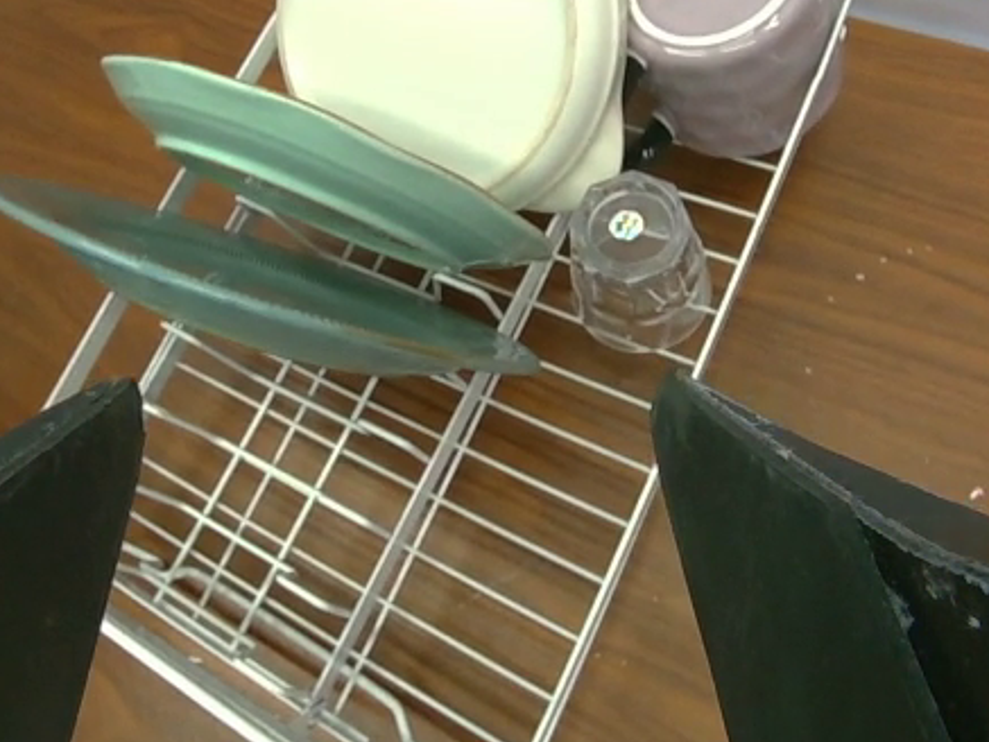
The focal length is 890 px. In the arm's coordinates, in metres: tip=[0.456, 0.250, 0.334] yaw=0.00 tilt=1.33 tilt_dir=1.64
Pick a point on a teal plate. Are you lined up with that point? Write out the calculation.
Teal plate: at (297, 306)
Going straight down, the gripper lands at: (585, 597)
Gap right in the picture ≈ -0.055 m
Gap up in the picture ≈ 0.059 m
Picture right, in the arm's axes = (cos(yaw), sin(yaw)) = (cos(0.00), sin(0.00)) = (1.000, 0.000)
Picture up, in the arm's axes = (-sin(yaw), cos(yaw)) = (0.000, 1.000)
Move = gap right × picture right + gap up × picture up = -0.055 × (1.000, 0.000) + 0.059 × (0.000, 1.000) = (-0.055, 0.059) m
New position = tip + move = (0.456, 0.250) + (-0.055, 0.059) = (0.401, 0.309) m
Distance to move = √((-0.055)² + 0.059²) = 0.081 m
Lined up (within 0.02 m)? 0.081 ≥ 0.02, so no
